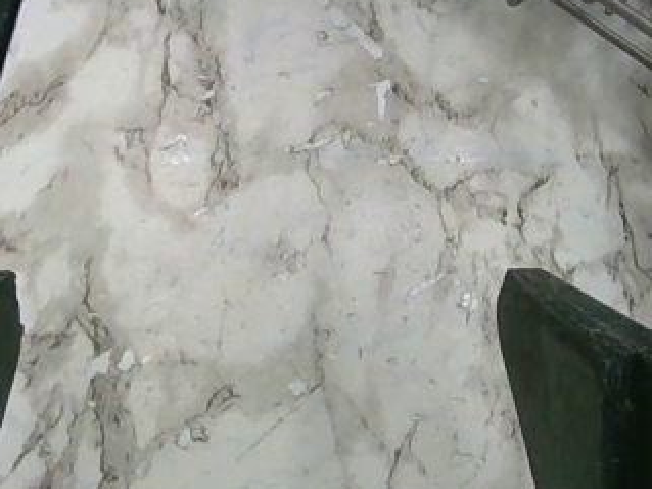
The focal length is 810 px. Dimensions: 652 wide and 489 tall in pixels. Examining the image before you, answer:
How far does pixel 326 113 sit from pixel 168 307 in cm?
10.6

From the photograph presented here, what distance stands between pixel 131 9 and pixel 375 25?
11.5cm

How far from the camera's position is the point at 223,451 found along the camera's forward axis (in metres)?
0.302

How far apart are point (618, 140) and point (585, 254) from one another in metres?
0.053

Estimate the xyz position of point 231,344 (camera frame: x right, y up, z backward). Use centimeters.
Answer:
(-3.7, -3.8, -31.5)

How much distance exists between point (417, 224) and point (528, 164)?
0.173 ft

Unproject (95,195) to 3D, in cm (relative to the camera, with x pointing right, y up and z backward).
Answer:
(-9.8, 2.1, -33.9)

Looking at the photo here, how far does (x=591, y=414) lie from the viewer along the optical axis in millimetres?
109

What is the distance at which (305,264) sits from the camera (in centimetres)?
32.4

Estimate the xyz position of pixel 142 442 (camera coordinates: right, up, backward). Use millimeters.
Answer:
(-69, -74, -304)

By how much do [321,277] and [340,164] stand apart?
0.049 m

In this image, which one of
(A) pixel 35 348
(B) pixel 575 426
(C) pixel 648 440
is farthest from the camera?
(A) pixel 35 348

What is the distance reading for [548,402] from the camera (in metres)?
0.126

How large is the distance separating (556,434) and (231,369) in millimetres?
202

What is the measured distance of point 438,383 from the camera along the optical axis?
0.306 meters

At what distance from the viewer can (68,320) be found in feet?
1.054

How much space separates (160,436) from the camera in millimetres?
305

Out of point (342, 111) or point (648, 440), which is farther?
point (342, 111)

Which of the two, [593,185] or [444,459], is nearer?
[444,459]

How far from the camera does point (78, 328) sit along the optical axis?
1.050ft

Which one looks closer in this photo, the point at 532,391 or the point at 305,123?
the point at 532,391

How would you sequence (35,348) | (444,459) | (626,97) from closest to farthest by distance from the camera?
(444,459) → (35,348) → (626,97)

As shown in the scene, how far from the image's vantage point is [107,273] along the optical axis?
0.327 m
